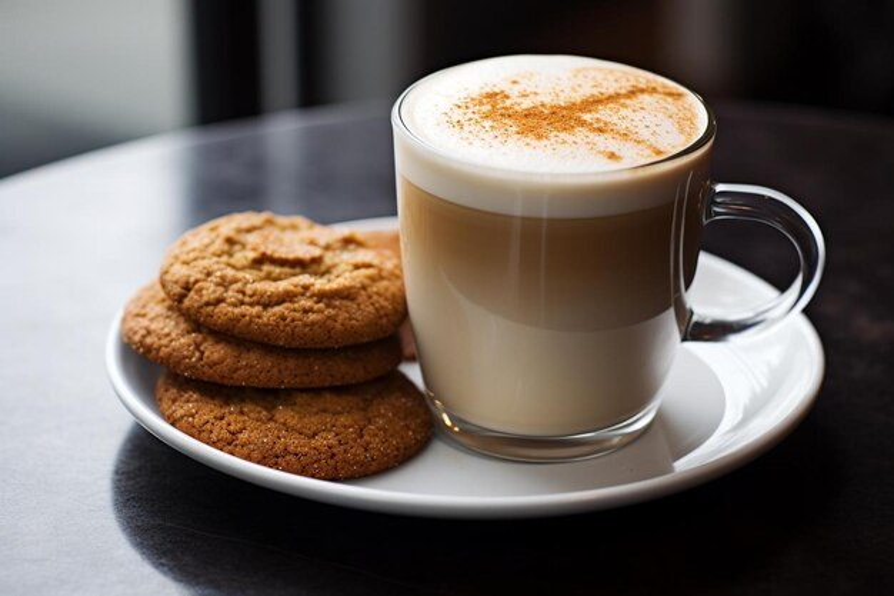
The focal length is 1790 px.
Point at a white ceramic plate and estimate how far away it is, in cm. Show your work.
Position in the image: (654, 465)
Edges: (157, 436), (814, 396)
Span in the image = sqrt((814 - 157)^2 + (436 - 396)^2) = 658 px
Actual span ≈ 18.3 cm
Depth = focal length * actual span / span in the image = 1790 * 18.3 / 658 = 49.8 cm
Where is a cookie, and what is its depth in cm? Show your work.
Position in the image: (244, 356)
Edges: (122, 330), (393, 368)
Span in the image = sqrt((393 - 122)^2 + (368 - 330)^2) = 274 px
Actual span ≈ 7.5 cm
Depth = focal length * actual span / span in the image = 1790 * 7.5 / 274 = 49.0 cm
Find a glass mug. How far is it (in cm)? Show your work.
Position in the image: (563, 253)
Edges: (546, 56), (576, 455)
Span in the image = sqrt((576 - 546)^2 + (455 - 56)^2) = 400 px
Actual span ≈ 10.8 cm
Depth = focal length * actual span / span in the image = 1790 * 10.8 / 400 = 48.3 cm
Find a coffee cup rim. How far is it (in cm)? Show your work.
Position in the image: (540, 175)
Edges: (392, 123), (711, 137)
Span in the image = sqrt((711 - 392)^2 + (137 - 123)^2) = 319 px
Actual span ≈ 8.6 cm
Depth = focal length * actual span / span in the image = 1790 * 8.6 / 319 = 48.3 cm
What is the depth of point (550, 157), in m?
0.46
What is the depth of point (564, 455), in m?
0.50
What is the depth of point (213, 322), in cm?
48.1
